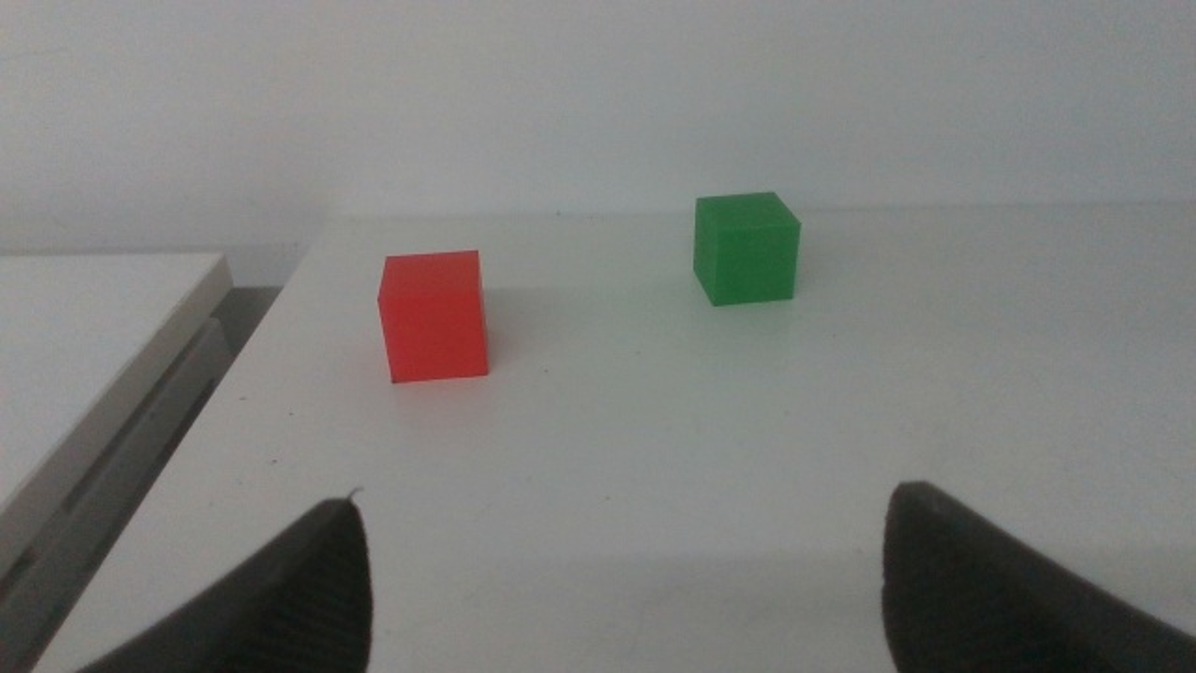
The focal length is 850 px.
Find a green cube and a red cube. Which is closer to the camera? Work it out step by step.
Green cube: pixel (744, 223), depth ≈ 50.0 cm
Red cube: pixel (430, 292), depth ≈ 43.2 cm
Compare the depths: 43.2 < 50.0
Closer: red cube
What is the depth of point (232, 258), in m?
0.65
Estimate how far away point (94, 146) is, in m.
0.60
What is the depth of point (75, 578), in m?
0.39
